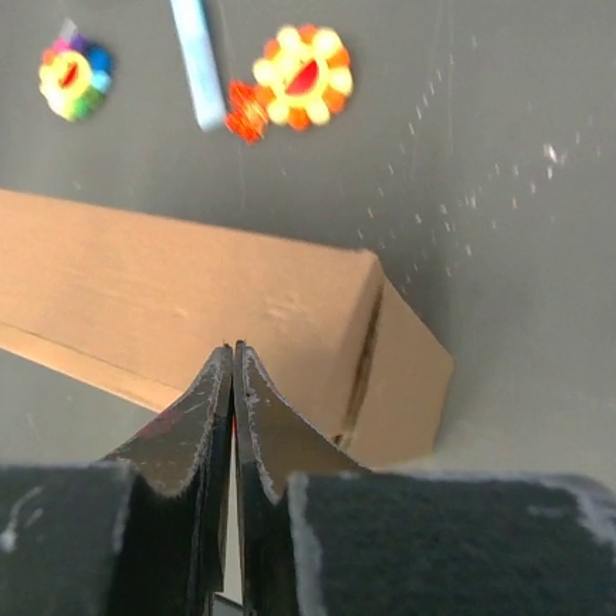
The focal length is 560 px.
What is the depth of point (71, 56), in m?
0.487
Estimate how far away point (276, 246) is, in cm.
18.4
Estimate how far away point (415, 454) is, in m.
0.288
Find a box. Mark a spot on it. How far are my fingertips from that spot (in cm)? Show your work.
Where the fingertips would meet: pixel (234, 357), depth ≈ 14.9 cm
Box: pixel (121, 298), depth ≈ 19.8 cm
Ahead = object depth - fingertip depth = 19.8 - 14.9 = 4.9 cm
Right of the fingertips ≈ -4.1 cm
Down from the fingertips ≈ -1.4 cm
Total distance = √(ahead² + right² + down²) = √(4.9² + (-4.1)² + (-1.4)²) = 6.5 cm
